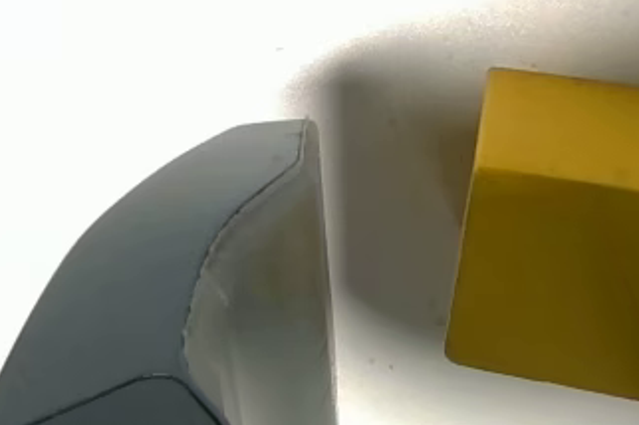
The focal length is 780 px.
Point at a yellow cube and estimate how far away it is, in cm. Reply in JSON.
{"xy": [596, 231], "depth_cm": 11.4}
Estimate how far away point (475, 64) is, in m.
0.145
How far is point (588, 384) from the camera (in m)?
0.127
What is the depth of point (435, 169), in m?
0.159
